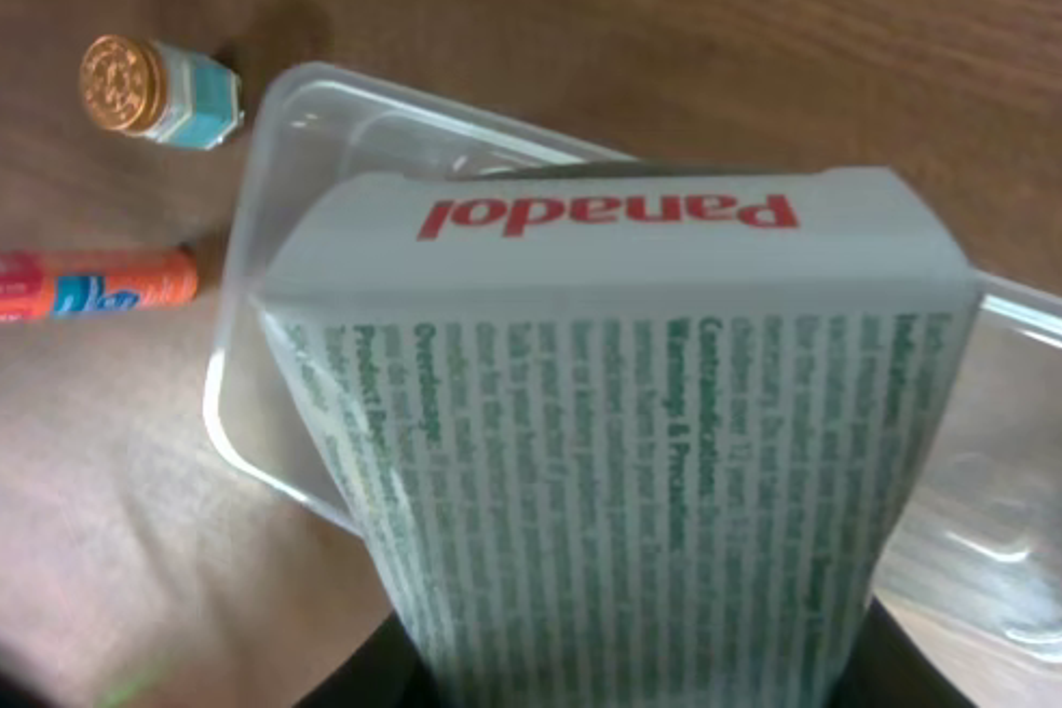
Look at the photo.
Looking at the small jar, how wide is it in centimeters?
Answer: Roughly 4.0 cm.
